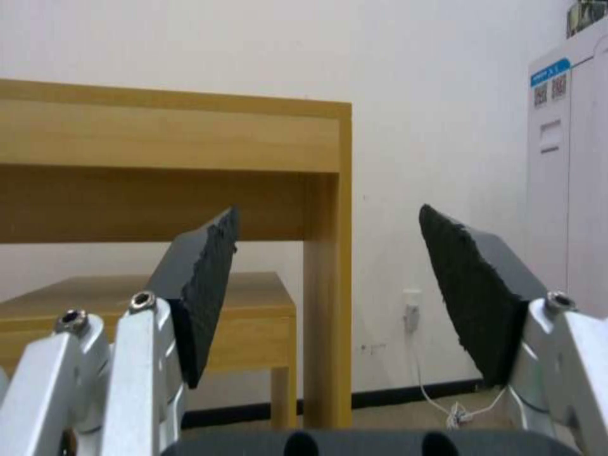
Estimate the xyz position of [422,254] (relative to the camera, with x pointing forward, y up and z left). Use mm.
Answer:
(1341, -85, -512)

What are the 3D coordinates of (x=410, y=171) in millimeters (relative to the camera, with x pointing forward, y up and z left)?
(1334, 186, -457)

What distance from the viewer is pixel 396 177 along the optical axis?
132.4 cm

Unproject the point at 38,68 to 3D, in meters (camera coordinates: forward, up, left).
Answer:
(1.077, 0.423, 0.941)

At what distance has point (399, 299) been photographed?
134.7 cm

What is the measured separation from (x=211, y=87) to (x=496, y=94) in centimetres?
125.6

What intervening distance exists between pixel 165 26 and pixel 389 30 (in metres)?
0.900

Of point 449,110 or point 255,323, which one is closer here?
point 255,323

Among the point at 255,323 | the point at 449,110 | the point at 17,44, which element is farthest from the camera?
the point at 449,110

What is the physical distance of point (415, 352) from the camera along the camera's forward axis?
1371mm

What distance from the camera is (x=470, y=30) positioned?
136.9 cm

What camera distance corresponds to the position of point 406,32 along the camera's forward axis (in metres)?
1.318

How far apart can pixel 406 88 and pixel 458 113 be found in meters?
0.260

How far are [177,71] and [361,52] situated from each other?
0.739m

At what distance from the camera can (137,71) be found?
1131 mm

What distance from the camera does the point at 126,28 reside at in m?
1.121

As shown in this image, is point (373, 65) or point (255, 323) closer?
point (255, 323)

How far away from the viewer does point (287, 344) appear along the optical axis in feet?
1.988

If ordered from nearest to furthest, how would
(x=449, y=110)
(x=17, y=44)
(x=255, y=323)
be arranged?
(x=255, y=323)
(x=17, y=44)
(x=449, y=110)

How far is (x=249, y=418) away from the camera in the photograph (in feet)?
3.848

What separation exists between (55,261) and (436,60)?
160.1 centimetres

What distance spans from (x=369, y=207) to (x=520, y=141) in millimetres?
774

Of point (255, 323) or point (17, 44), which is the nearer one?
point (255, 323)
